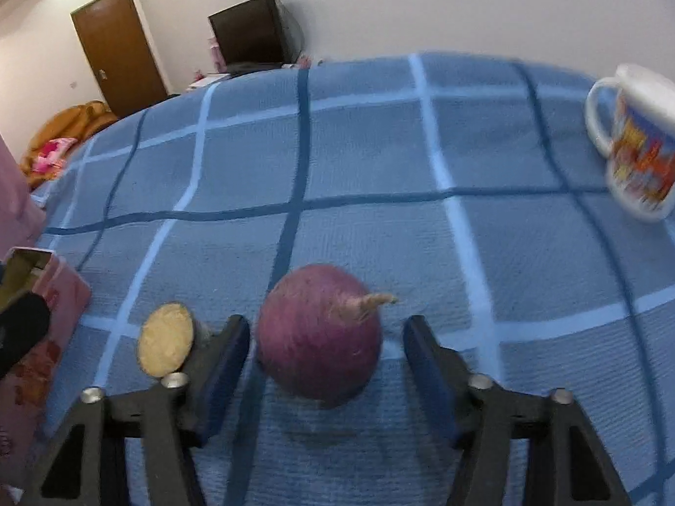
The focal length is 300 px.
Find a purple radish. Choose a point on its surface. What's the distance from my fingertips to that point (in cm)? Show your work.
Where the fingertips would meet: pixel (327, 325), depth ≈ 12.9 cm
Purple radish: pixel (317, 328), depth ≈ 9.2 cm
Forward = object depth − fingertip depth = 9.2 − 12.9 = -3.7 cm
Right of the fingertips ≈ -0.4 cm
Down from the fingertips ≈ -0.9 cm
Straight-line distance = √(forward² + right² + down²) = √((-3.7)² + (-0.4)² + (-0.9)²) = 3.8 cm
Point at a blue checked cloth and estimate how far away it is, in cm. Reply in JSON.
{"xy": [450, 180], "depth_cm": 19.6}
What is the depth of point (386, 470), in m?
0.090
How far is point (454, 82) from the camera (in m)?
0.214
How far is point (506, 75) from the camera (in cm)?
20.1
